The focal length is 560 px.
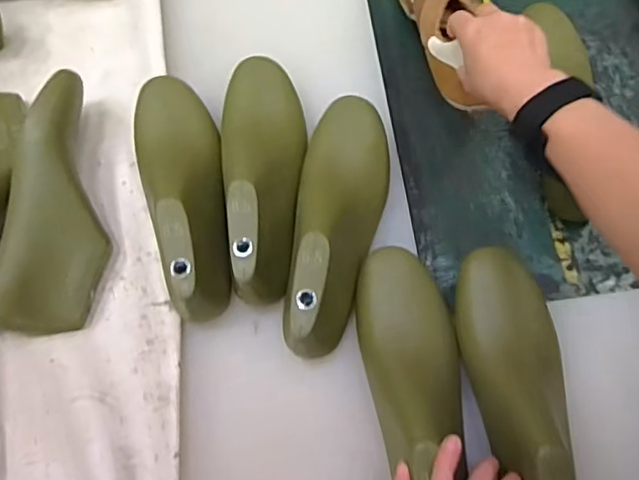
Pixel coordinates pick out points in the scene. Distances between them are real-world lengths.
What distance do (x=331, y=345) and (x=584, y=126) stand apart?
0.888 ft

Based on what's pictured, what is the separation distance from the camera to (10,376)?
541 mm

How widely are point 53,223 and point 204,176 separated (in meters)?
0.148

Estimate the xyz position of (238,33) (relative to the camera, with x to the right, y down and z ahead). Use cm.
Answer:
(-9.1, -23.4, 63.1)

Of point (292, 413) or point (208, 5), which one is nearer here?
point (292, 413)

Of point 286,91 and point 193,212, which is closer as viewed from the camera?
point 193,212

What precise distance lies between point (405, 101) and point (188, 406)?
0.402 m

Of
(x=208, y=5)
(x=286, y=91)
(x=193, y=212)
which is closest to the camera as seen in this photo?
(x=193, y=212)

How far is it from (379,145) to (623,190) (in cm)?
25.4

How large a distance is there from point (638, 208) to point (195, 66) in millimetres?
464

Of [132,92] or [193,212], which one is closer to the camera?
[193,212]

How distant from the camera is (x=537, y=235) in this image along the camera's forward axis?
58.8 centimetres

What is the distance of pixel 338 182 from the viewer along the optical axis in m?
0.525

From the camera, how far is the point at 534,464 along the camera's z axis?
0.401m

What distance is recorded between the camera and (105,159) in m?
0.600

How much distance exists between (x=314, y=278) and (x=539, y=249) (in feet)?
0.874

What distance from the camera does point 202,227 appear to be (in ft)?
1.624

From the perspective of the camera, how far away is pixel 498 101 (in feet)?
1.444

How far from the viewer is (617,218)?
34.1 centimetres

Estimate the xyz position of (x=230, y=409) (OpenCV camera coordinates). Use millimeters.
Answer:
(-80, 153, 515)

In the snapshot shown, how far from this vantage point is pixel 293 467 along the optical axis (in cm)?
51.5

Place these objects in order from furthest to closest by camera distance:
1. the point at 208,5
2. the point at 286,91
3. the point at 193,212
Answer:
1. the point at 208,5
2. the point at 286,91
3. the point at 193,212

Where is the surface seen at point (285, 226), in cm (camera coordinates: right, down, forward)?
(-3.2, -1.3, 52.8)
